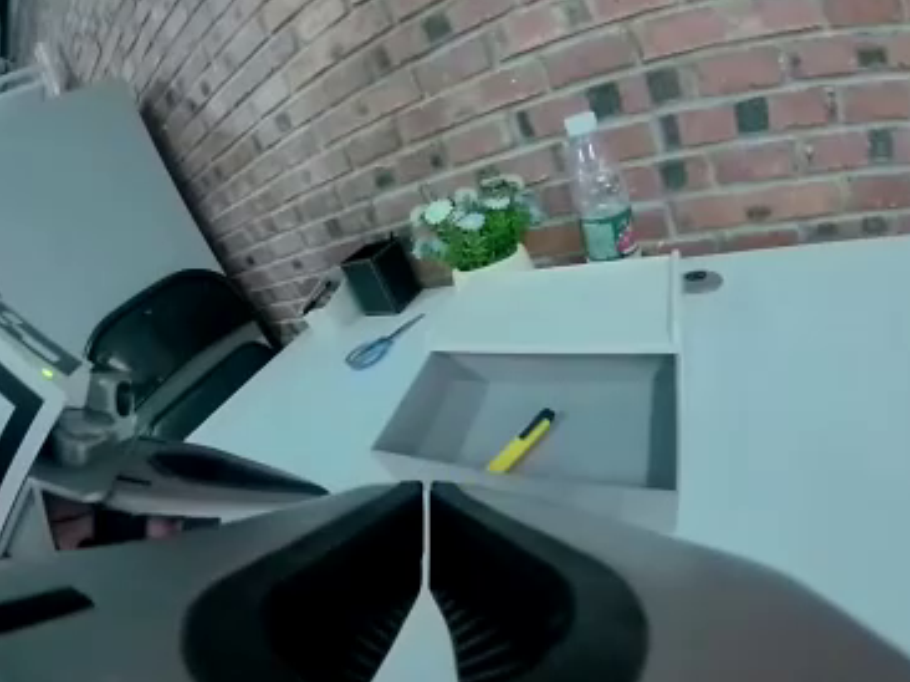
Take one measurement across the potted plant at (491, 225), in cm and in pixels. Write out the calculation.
Real span: about 19.6 cm
Edge pixels: (414, 242), (540, 215)
Span in the image = sqrt((540 - 414)^2 + (242 - 215)^2) = 129 px
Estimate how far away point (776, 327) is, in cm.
29.8
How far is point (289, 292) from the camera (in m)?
0.979
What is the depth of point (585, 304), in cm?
34.4
